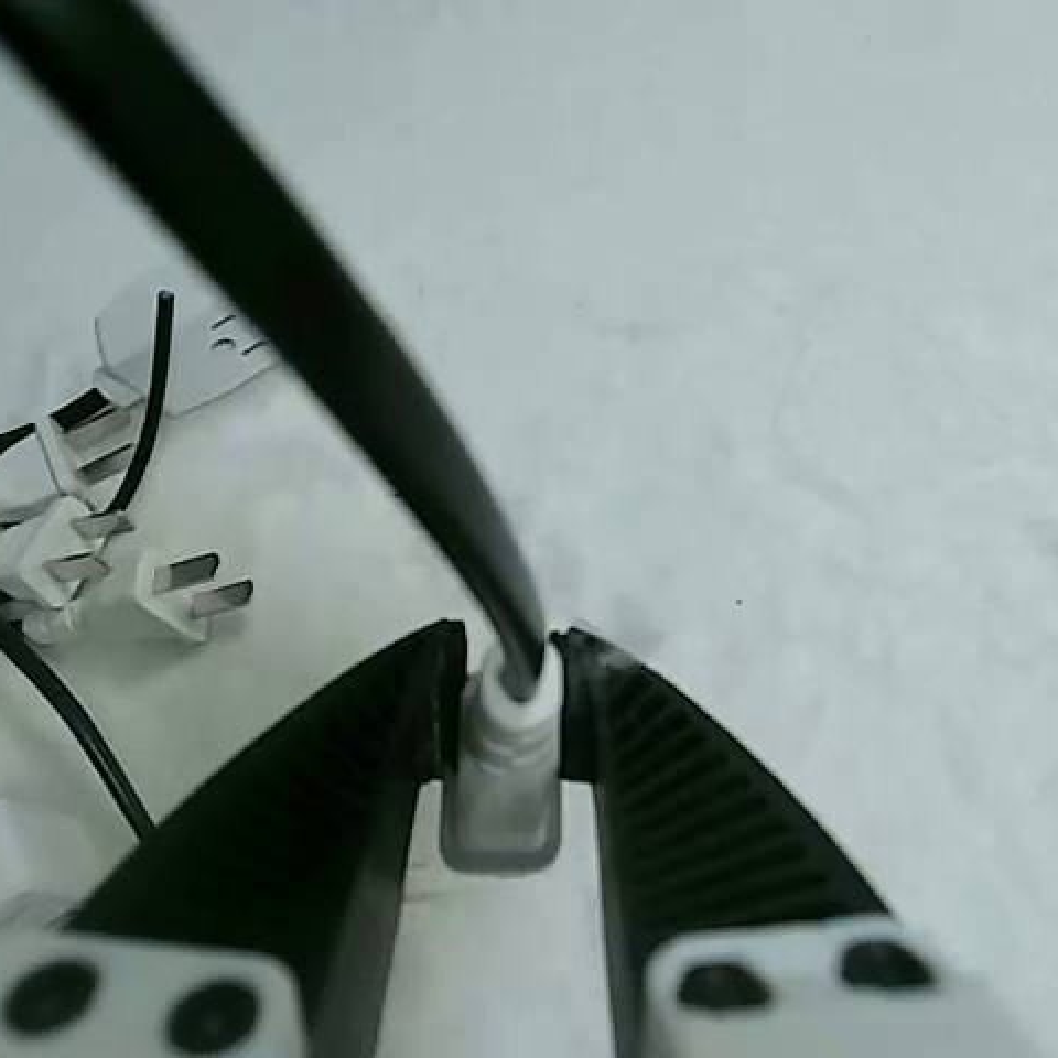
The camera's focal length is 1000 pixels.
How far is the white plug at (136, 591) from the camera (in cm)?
22.5
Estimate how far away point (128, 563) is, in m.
0.21
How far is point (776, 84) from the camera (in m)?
0.26
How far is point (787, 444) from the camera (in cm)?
21.7
